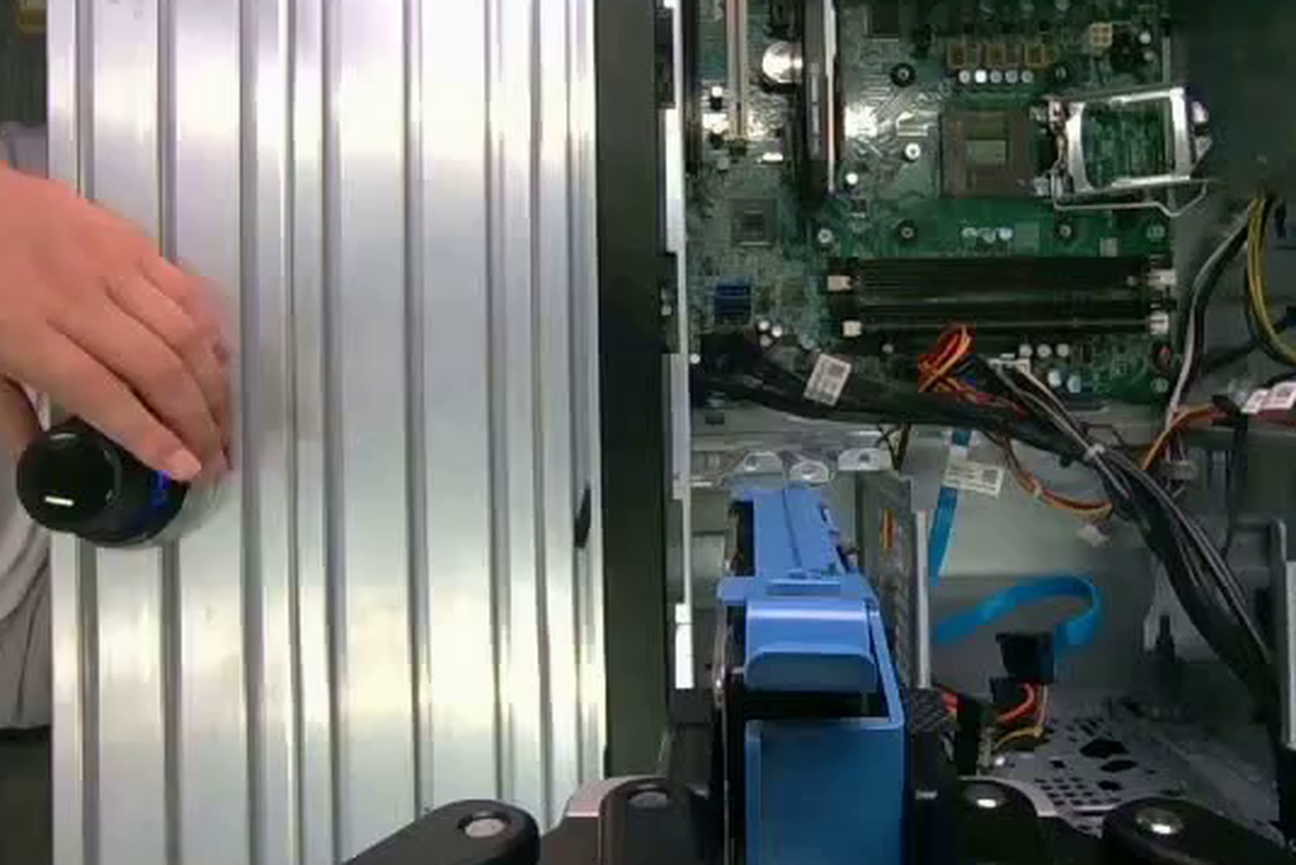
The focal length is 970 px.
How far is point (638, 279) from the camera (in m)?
0.291
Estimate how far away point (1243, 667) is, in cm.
33.7
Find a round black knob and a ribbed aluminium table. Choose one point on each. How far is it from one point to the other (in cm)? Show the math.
Round black knob: pixel (88, 490), depth ~ 40.7 cm
Ribbed aluminium table: pixel (403, 376), depth ~ 46.5 cm
Offset across the image ~ 12.6 cm
Depth offset = 46.5 - 40.7 = 5.8 cm
Straight-line distance = sqrt(offset across the image**2 + depth offset**2) = sqrt(12.6**2 + 5.8**2) = 13.9 cm
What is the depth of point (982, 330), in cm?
44.2
